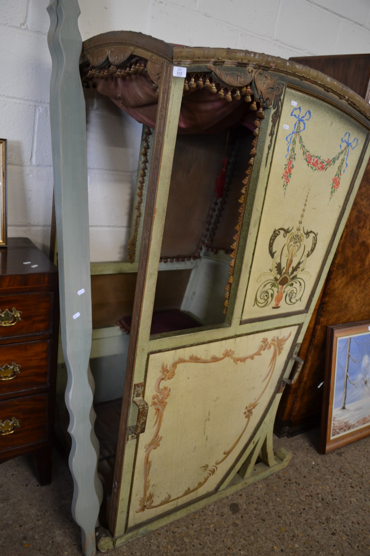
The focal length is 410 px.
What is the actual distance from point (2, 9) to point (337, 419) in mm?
2455

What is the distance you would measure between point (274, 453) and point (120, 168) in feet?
5.47

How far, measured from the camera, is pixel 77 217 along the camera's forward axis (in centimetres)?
132

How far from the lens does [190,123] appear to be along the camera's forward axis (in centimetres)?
136

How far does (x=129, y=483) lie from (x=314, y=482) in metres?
1.09

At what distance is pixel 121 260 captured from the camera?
2.01 m

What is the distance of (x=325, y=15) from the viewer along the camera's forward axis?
2330mm

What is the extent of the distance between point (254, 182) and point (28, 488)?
5.18ft

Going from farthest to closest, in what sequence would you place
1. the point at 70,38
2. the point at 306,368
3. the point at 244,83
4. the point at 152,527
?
1. the point at 306,368
2. the point at 152,527
3. the point at 70,38
4. the point at 244,83

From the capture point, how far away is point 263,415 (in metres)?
1.85

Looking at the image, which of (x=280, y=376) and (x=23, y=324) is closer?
(x=23, y=324)

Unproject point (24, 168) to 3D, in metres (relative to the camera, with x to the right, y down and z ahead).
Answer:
(-0.67, -0.45, 1.69)

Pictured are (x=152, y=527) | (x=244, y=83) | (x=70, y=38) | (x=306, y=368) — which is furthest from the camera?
(x=306, y=368)

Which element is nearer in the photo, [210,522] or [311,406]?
[210,522]

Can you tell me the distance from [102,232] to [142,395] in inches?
34.5

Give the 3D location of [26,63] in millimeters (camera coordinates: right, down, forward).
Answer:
(-614, -829, 1569)

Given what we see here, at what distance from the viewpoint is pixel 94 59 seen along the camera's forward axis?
1312 mm

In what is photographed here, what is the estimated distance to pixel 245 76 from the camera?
1.12 m

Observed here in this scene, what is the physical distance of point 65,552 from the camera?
1.50 meters

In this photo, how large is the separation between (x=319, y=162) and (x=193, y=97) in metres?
0.51

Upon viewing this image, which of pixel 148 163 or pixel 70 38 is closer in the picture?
pixel 70 38

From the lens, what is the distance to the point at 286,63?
46.0 inches

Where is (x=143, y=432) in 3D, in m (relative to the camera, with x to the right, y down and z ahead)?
(-0.14, 0.54, 1.41)
